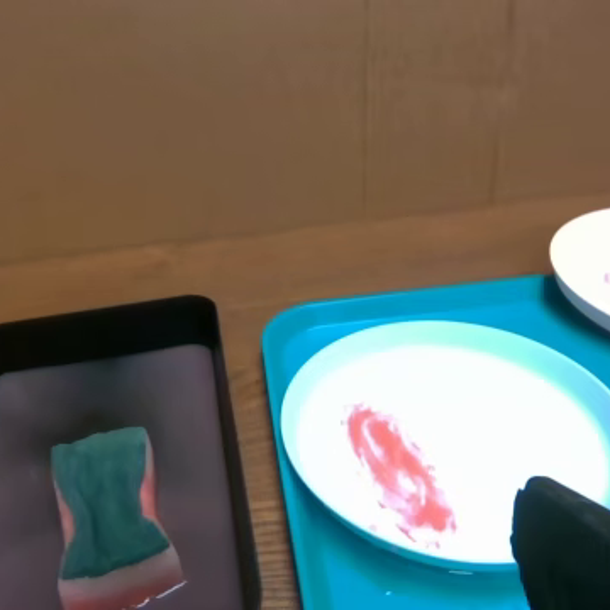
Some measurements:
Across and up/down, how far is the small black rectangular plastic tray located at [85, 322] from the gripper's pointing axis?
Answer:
left: 0.121m, down: 0.119m
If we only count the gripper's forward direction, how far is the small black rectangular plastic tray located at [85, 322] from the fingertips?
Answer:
roughly 0.292m
